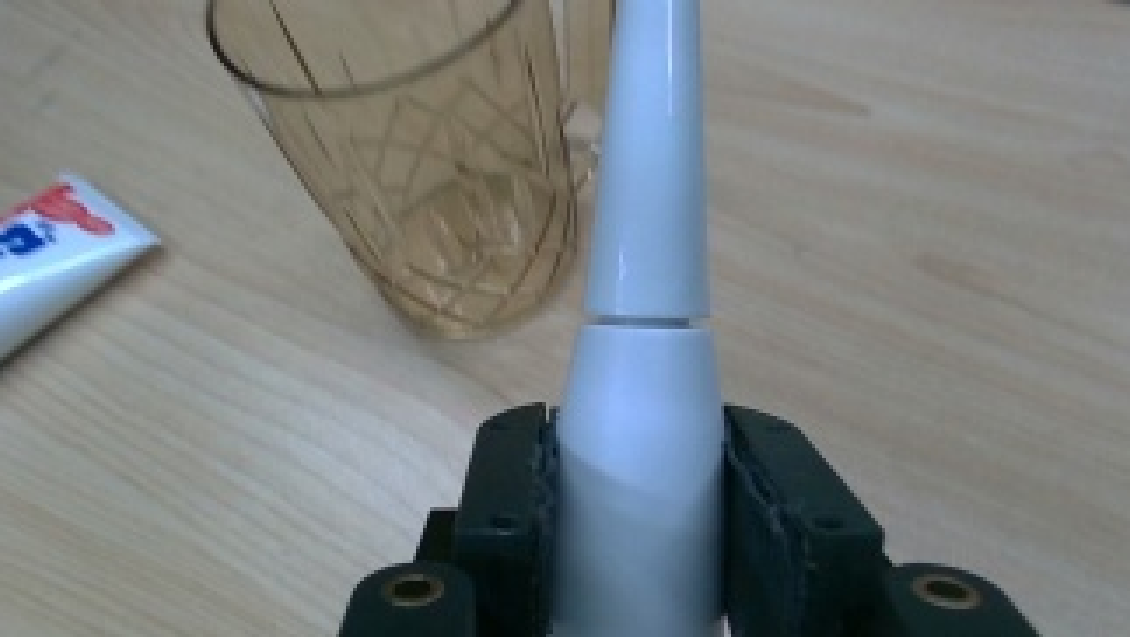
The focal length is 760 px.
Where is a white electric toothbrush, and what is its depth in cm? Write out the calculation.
Position in the image: (634, 561)
Endpoints: (561, 416), (722, 425)
Size in pixels = sqrt((722 - 561)^2 + (425 - 416)^2) = 161 px
Real size ≈ 2.0 cm
Depth = focal length * real size / size in pixels = 760 * 2.0 / 161 = 9.4 cm
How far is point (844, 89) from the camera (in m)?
0.265
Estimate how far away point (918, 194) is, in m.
0.243
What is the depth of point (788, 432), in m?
0.096
